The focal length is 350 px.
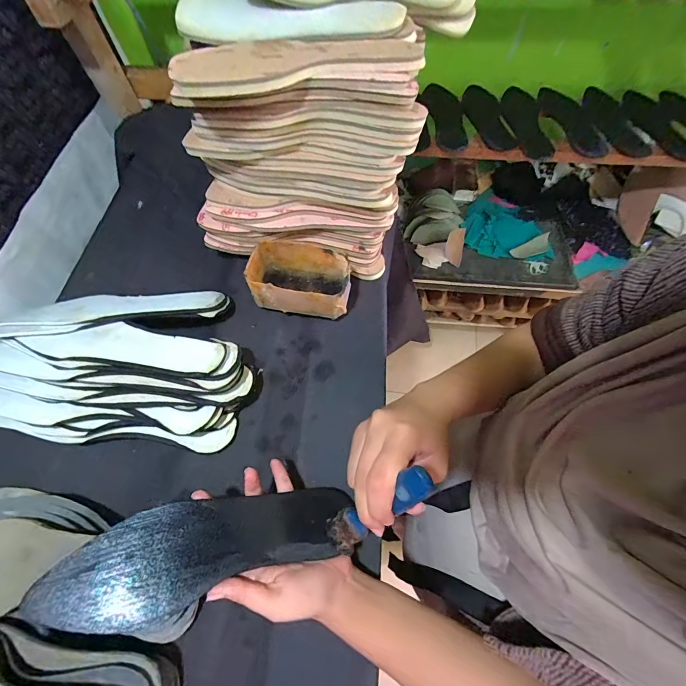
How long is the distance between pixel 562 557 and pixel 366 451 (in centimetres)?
13.6

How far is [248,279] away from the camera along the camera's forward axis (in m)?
0.427

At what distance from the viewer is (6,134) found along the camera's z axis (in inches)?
23.43

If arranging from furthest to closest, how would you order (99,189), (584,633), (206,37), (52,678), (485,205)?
(485,205) → (99,189) → (206,37) → (52,678) → (584,633)

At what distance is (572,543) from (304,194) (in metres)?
0.416

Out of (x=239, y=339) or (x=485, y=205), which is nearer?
(x=239, y=339)

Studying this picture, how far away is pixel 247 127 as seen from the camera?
358 mm

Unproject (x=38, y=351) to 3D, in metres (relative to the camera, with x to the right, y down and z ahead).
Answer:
(-0.336, 0.010, 0.385)

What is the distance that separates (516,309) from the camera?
40.65 inches

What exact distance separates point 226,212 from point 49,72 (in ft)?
1.816

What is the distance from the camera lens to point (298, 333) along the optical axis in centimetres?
46.7

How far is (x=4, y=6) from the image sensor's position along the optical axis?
22.42 inches

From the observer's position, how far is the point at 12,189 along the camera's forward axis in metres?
0.605

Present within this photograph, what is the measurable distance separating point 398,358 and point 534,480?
3.739ft

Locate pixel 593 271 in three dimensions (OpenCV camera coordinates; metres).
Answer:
(0.600, -0.171, 0.834)

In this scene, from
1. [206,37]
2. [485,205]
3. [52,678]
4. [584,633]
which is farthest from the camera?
[485,205]

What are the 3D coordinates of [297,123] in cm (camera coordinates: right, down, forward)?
(-4.8, -23.2, 36.7)

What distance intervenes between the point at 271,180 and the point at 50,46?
0.603m

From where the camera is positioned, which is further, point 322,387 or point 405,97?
point 322,387

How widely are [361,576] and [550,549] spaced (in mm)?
166

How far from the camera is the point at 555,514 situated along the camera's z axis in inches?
8.93

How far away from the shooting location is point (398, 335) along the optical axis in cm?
114.7

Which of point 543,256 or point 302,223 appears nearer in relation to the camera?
point 302,223
